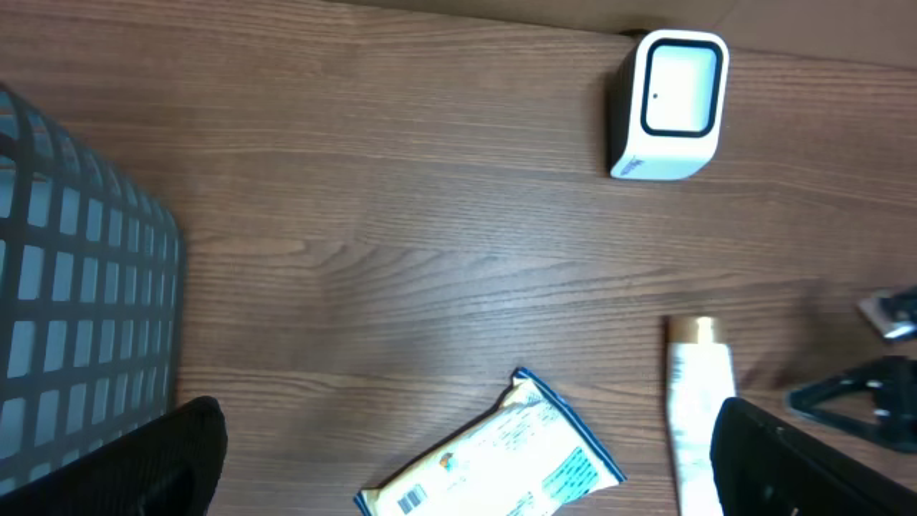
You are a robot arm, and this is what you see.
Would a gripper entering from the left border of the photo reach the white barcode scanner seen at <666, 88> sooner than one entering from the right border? no
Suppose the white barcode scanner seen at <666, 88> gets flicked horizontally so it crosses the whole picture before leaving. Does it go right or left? left
